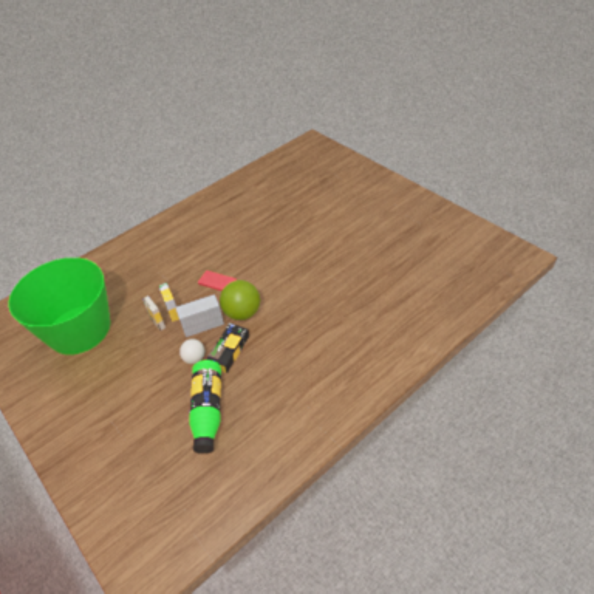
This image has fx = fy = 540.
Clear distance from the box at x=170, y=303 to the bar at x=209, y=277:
6.0 centimetres
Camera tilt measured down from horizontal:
48 deg
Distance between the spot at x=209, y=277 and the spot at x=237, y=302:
14.1 centimetres
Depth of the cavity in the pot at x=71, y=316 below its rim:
10.2 centimetres
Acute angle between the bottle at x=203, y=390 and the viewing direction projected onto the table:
0 deg
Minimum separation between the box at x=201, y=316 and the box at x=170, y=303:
1.8 centimetres
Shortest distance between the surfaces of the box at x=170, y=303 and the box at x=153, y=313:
1.7 centimetres
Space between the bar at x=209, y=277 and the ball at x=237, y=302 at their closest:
3.0 centimetres
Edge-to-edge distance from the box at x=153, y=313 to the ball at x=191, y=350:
7.1 centimetres
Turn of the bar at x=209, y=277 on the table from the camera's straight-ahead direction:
63 deg
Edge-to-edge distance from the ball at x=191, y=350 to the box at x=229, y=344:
0.9 centimetres
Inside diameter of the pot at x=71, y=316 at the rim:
15.1 centimetres
